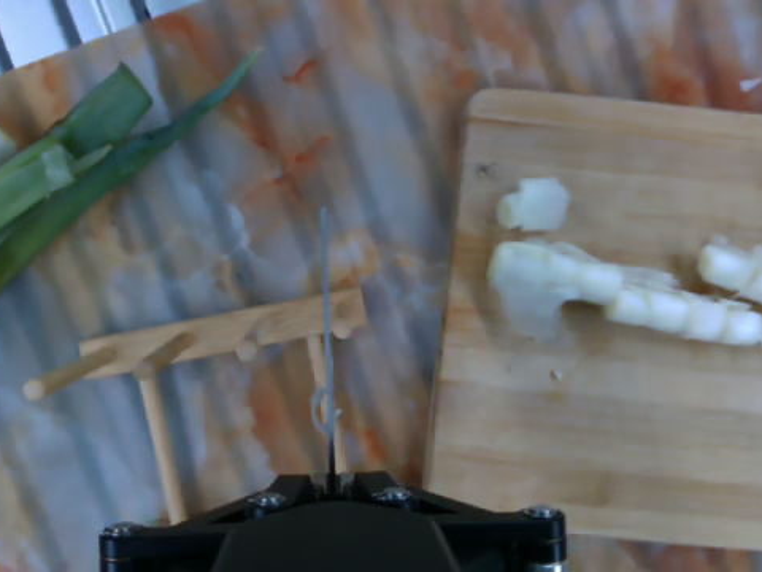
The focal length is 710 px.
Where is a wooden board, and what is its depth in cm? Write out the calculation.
Location: (638, 428)
Edges: (630, 537), (676, 107)
Size in pixels = sqrt((676 - 630)^2 + (537 - 107)^2) = 432 px
Physical size: about 23.5 cm
Distance = focal length * physical size / size in pixels = 710 * 23.5 / 432 = 38.6 cm
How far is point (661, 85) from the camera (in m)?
0.395
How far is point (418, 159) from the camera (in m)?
0.398
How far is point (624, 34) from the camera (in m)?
0.392
